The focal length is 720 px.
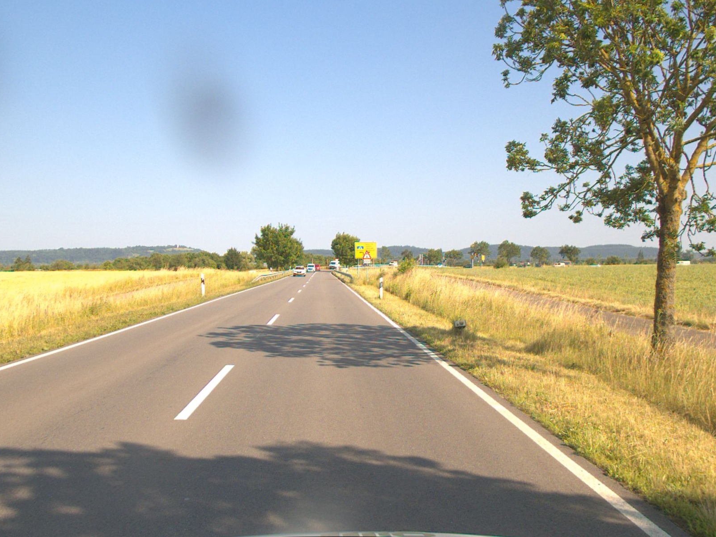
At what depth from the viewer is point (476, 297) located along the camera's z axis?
24779 mm

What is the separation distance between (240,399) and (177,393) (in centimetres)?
93

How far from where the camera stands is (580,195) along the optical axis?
521 inches

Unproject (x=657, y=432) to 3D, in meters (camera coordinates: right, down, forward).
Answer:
(2.80, 1.46, 6.85)

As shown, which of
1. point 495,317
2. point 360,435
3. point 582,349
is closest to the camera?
point 360,435

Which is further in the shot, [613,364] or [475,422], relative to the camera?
[613,364]

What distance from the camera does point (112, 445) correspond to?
6.13 meters

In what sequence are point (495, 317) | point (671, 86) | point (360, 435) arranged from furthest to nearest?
1. point (495, 317)
2. point (671, 86)
3. point (360, 435)

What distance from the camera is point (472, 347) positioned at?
13.9 m

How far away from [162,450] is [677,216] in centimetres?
858

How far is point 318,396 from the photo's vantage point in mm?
8586

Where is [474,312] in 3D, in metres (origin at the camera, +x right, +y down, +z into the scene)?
(3.72, 1.34, 23.29)

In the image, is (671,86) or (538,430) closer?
(538,430)

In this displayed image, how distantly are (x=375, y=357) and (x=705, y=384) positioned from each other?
16.9 ft

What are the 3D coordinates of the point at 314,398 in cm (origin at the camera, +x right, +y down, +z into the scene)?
(-52, 146, 854)

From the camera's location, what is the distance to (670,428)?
750cm

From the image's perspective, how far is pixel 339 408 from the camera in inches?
313

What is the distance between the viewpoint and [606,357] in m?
11.5

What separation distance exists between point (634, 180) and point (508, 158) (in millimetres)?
2682

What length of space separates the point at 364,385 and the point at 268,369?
6.71 feet

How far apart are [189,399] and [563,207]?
8205mm

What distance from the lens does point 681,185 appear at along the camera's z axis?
443 inches

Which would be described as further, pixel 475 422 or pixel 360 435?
pixel 475 422
